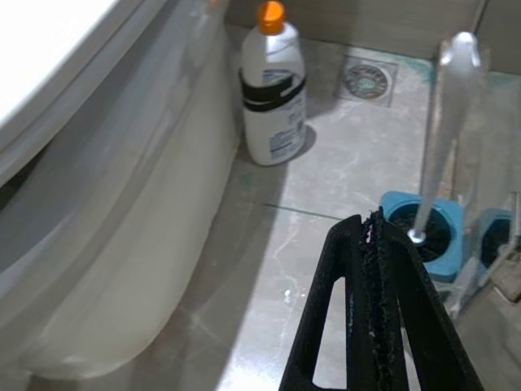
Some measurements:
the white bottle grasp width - 3.4 in
